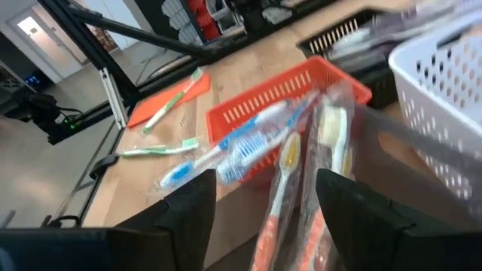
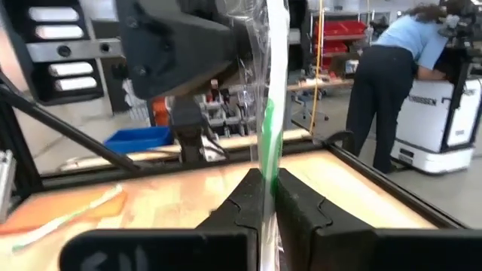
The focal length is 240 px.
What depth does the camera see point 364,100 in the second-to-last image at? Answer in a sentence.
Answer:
Looking through the camera, point 364,100 in the second-to-last image is about 201 mm away.
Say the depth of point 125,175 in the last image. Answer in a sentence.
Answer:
The camera sees point 125,175 in the last image at a depth of 567 mm.
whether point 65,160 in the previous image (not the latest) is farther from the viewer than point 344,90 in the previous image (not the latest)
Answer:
yes
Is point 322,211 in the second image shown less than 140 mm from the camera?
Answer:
yes
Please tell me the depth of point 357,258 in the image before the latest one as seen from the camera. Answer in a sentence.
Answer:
Point 357,258 in the image before the latest one is at a depth of 75 mm.
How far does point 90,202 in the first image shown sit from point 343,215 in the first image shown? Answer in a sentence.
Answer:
Between point 343,215 in the first image shown and point 90,202 in the first image shown, the distance is 408 mm.
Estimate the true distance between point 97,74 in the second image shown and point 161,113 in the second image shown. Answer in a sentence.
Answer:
The direct distance between point 97,74 in the second image shown and point 161,113 in the second image shown works out to 2558 mm.
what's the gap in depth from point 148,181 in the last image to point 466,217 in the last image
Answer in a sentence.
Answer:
Point 466,217 in the last image is farther from the camera than point 148,181 in the last image by 1015 mm.
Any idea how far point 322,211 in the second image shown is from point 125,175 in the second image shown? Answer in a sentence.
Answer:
Measured in 3D, the distance from point 322,211 in the second image shown to point 125,175 in the second image shown is 586 mm.
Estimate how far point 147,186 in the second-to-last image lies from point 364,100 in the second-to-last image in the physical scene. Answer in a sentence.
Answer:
Point 147,186 in the second-to-last image lies at a distance from point 364,100 in the second-to-last image of about 289 mm.
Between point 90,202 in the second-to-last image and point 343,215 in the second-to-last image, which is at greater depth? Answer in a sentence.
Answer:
As for point 90,202 in the second-to-last image and point 343,215 in the second-to-last image, the farther away is point 90,202 in the second-to-last image.
